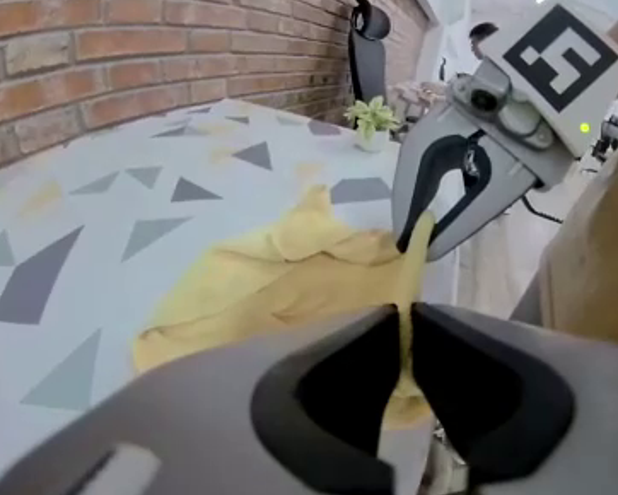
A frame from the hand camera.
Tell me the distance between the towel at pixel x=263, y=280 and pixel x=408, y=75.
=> Approximately 247.5 centimetres
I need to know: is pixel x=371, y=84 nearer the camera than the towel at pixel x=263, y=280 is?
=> No
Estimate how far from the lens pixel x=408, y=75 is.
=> Approximately 187.6 centimetres
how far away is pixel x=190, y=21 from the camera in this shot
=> Approximately 41.8 centimetres
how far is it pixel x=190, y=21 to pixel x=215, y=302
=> Approximately 57.8 centimetres
